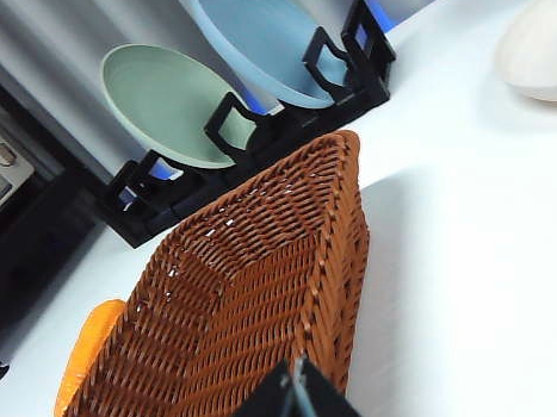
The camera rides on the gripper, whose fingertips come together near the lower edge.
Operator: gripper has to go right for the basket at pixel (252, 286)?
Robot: no
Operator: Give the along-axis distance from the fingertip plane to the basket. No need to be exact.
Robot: 0.28 m
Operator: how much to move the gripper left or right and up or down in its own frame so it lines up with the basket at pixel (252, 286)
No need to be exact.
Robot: left: 0.03 m / down: 0.09 m
